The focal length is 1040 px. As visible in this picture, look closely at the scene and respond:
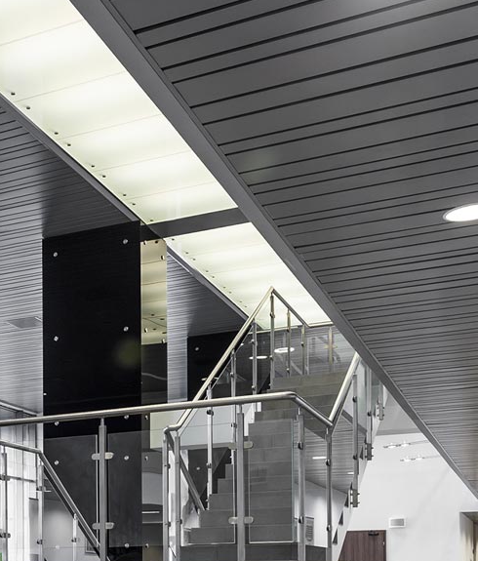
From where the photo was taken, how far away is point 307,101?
3856 mm

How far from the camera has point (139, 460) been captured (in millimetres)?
7620

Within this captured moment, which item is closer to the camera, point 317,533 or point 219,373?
point 317,533

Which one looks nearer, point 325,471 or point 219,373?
point 325,471

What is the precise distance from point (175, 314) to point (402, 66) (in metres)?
10.8

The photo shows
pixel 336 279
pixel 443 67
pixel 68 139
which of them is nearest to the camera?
pixel 443 67

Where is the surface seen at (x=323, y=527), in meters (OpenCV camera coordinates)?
(0.58, 1.68, 7.02)

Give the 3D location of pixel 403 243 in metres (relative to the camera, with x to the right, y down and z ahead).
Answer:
(0.87, -0.19, 5.50)

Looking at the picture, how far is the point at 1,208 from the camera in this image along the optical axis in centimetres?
968

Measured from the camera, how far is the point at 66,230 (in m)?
10.4

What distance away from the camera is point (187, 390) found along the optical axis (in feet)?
47.7

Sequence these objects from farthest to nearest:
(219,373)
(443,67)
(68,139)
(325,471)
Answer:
(219,373) > (68,139) > (325,471) > (443,67)

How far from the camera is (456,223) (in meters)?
5.20

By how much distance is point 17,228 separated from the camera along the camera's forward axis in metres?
10.2

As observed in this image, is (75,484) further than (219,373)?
No

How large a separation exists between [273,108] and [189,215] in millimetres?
7225

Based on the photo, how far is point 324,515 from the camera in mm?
7144

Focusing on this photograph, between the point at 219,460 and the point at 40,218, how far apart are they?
12.4 ft

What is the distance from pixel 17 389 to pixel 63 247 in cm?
761

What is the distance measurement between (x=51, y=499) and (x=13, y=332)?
661 cm

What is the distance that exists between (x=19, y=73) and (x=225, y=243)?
16.8 ft

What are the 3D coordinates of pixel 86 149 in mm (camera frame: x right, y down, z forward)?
(-1354, -1157, 9199)

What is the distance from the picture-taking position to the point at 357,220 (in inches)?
201
